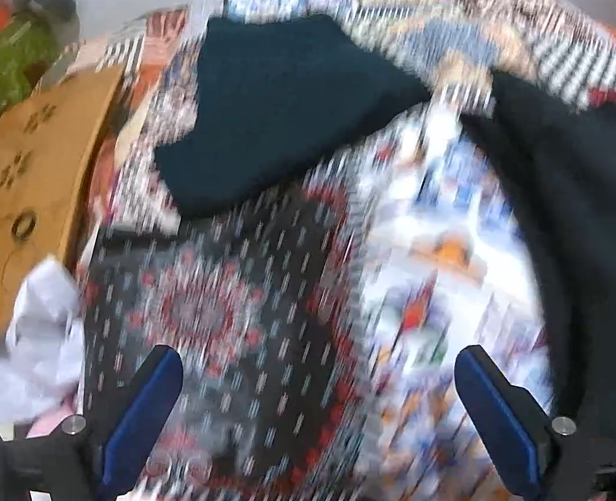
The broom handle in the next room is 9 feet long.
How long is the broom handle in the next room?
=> 9 feet
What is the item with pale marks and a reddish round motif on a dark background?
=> It is a piece of patterned fabric.
how far is the point at (480,288) from the point at (585,475) in real life
[mm]
=> 114 mm
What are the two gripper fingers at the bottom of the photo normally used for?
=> They are used to grasp and hold objects.
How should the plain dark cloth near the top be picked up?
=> Pinch a loose edge and lift gently.
